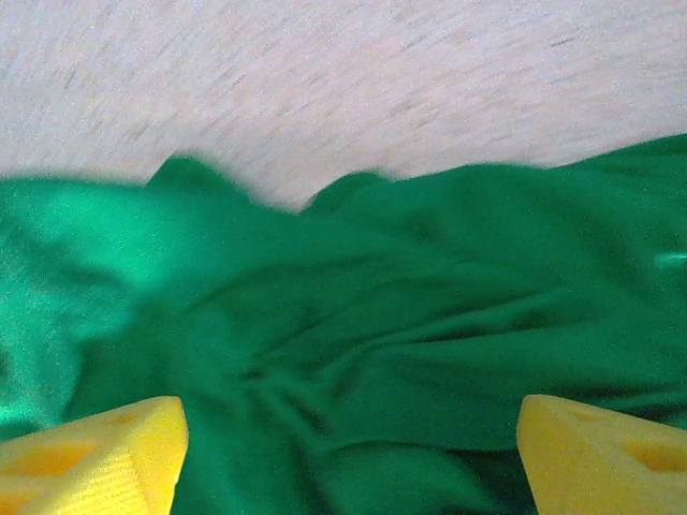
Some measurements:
What's the extra depth of the point at (x=43, y=40) beyond the point at (x=477, y=190)? Answer: 5.8 centimetres
What's the z-distance of the point at (x=581, y=86) from the camera? Answer: 20.4 centimetres
For this image, determine the depth of the point at (x=361, y=245). Answer: 19.0 centimetres
Do you think the point at (x=86, y=498) or the point at (x=200, y=174) is closer to the camera? Answer: The point at (x=86, y=498)
How far is the point at (x=378, y=361) from where the picture was taken? Answer: 18.2 centimetres
